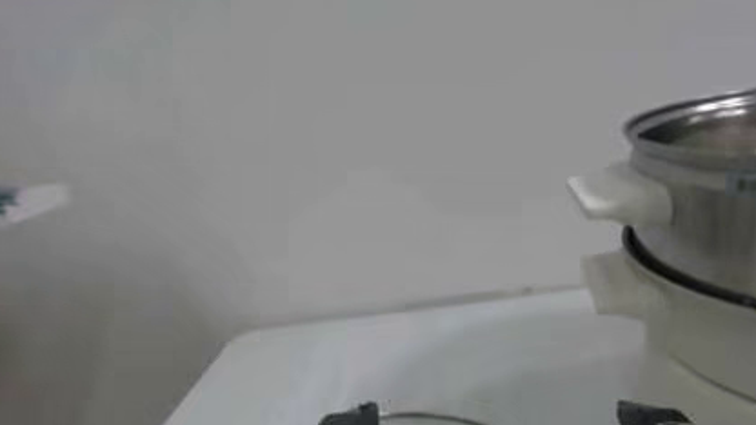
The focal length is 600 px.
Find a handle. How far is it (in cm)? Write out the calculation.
Location: (618, 197)
Endpoints: (573, 194), (669, 194)
Span in the image = 669 - 573 = 96 px
True span: about 5.5 cm
Depth = focal length * true span / span in the image = 600 * 5.5 / 96 = 34.4 cm
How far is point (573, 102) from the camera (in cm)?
63.4
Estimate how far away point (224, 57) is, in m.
0.617
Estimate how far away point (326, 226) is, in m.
0.679
